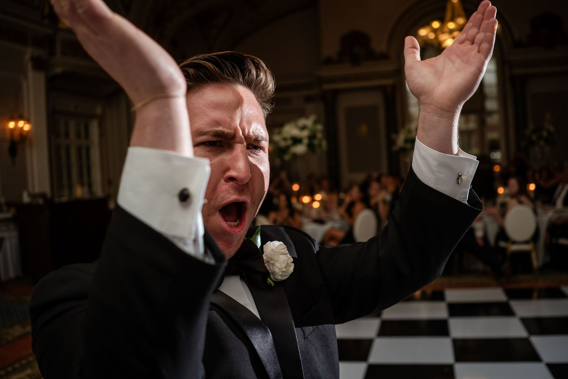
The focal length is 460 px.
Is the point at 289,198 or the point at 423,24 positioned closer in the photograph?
the point at 289,198

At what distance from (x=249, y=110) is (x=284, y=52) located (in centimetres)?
1301

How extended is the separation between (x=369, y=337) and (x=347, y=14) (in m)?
9.95

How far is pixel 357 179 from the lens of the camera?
473 inches

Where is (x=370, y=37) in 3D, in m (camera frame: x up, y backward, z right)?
(3.86, -11.79, 2.19)

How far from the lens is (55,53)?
28.7 ft

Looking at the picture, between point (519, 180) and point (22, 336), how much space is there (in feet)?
18.9

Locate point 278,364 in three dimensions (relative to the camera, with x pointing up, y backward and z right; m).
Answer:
(-0.34, -0.90, -0.01)

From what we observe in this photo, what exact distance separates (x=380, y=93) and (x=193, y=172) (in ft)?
39.0

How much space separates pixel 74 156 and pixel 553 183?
942 cm

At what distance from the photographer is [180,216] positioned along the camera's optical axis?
0.56 metres

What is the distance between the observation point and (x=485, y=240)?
5.91m

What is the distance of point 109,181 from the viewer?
35.2 ft

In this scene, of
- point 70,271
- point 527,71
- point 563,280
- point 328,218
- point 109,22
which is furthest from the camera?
point 527,71

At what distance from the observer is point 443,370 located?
9.97 ft

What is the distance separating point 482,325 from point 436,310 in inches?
21.8

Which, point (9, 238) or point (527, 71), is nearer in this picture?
point (9, 238)

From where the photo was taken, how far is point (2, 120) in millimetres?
7840

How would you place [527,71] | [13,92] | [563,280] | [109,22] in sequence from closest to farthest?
[109,22]
[563,280]
[13,92]
[527,71]

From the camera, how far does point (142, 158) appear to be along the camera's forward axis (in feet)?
1.84

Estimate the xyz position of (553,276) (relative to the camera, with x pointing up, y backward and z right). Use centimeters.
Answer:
(-104, -555, 323)

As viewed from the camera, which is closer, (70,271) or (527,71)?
(70,271)

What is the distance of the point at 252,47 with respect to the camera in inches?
539
